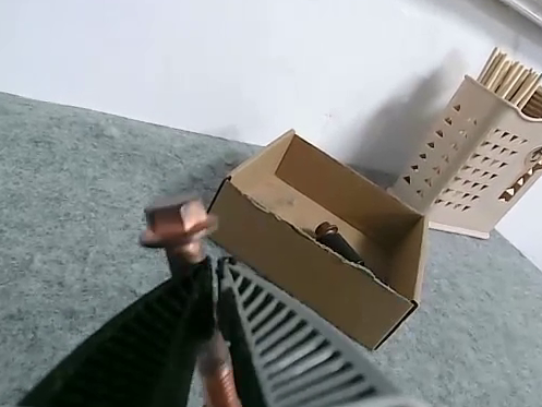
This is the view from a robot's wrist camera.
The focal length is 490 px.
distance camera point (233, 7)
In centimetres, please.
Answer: 41.7 centimeters
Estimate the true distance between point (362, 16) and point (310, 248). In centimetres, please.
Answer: 26.7 centimeters
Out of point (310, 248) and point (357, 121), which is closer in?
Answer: Point (310, 248)
